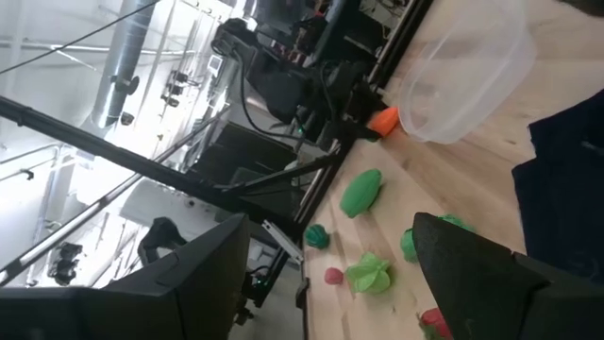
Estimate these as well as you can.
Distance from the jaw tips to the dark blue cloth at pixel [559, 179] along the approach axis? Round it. ~11 cm
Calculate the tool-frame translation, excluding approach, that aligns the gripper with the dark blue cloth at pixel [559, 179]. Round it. right by 17 cm, down by 3 cm
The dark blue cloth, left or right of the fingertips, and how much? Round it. right by 17 cm
